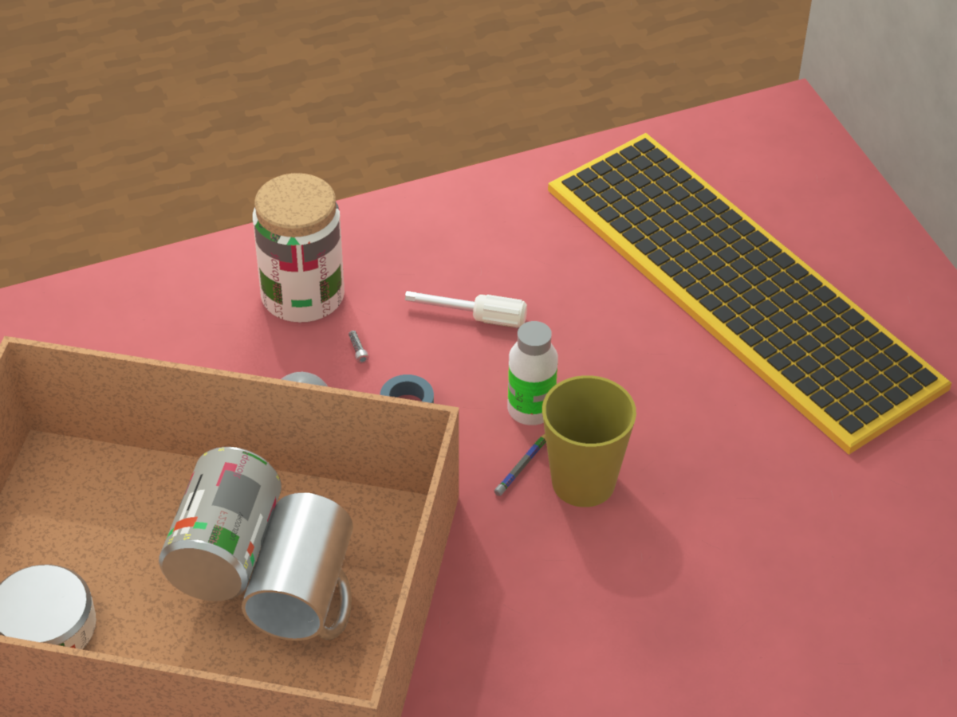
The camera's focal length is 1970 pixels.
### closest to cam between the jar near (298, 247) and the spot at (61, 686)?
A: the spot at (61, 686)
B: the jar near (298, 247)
A: the spot at (61, 686)

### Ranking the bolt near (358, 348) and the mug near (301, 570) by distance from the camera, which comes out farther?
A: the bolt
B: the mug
A: the bolt

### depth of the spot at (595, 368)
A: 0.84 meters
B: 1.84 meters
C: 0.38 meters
B: 1.84 meters

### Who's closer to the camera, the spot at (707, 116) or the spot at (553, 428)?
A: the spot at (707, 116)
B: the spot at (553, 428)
B: the spot at (553, 428)

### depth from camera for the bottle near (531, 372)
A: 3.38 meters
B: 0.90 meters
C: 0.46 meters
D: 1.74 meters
D: 1.74 meters

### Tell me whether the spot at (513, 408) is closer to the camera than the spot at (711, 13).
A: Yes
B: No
A: Yes

